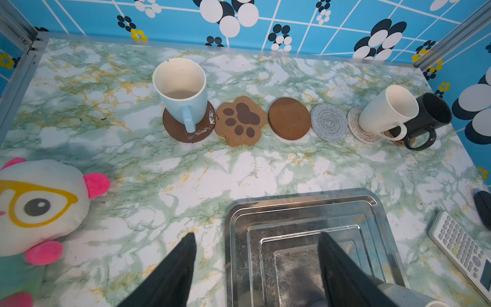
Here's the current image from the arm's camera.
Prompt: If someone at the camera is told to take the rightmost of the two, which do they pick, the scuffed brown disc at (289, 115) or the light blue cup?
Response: the scuffed brown disc

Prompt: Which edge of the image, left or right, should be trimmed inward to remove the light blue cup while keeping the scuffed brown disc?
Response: left

